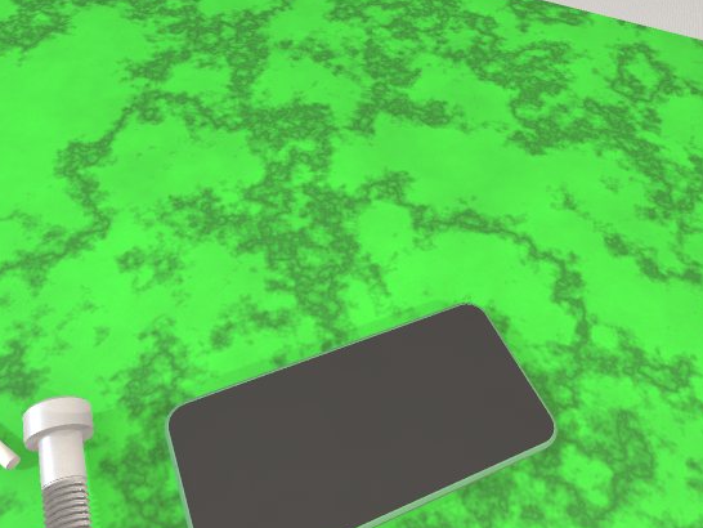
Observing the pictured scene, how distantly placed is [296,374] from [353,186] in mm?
125

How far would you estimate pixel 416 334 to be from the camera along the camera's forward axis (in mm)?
256

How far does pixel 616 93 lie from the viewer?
385 mm

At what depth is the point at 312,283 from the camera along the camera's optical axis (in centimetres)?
27.8

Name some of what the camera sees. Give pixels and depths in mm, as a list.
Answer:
- bolt (62, 475): 198 mm
- phone (350, 439): 225 mm

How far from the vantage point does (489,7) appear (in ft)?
1.44

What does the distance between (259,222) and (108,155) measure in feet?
0.34

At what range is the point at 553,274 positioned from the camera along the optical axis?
29.2 centimetres

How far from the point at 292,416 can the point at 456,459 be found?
7.0 centimetres

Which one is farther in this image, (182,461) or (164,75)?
(164,75)

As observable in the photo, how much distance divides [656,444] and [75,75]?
39.5cm

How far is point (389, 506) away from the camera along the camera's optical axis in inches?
8.32

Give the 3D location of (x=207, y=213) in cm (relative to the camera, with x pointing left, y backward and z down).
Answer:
(7.9, -30.0, -2.8)

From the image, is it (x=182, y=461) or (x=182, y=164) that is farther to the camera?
(x=182, y=164)

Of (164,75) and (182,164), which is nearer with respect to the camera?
(182,164)

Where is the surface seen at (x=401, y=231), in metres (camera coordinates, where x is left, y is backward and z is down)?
(-0.027, -0.302, -0.018)

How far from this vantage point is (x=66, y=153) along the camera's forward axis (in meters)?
0.32

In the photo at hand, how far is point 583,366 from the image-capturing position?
262 millimetres
